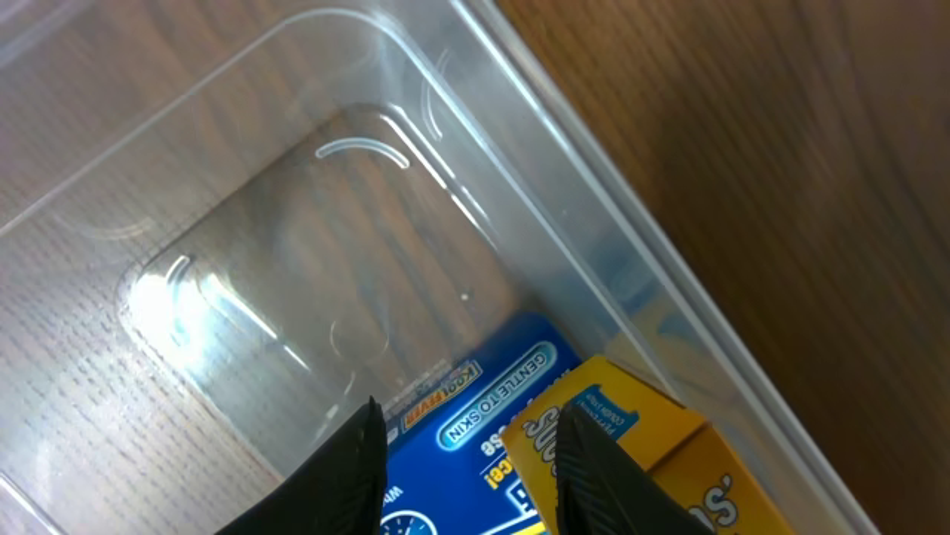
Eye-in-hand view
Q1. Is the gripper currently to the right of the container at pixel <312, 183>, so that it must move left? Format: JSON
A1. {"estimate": true}

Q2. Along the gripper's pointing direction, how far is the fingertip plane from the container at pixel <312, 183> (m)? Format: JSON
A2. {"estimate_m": 0.088}

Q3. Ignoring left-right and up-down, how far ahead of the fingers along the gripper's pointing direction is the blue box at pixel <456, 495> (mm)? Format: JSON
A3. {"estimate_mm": 31}

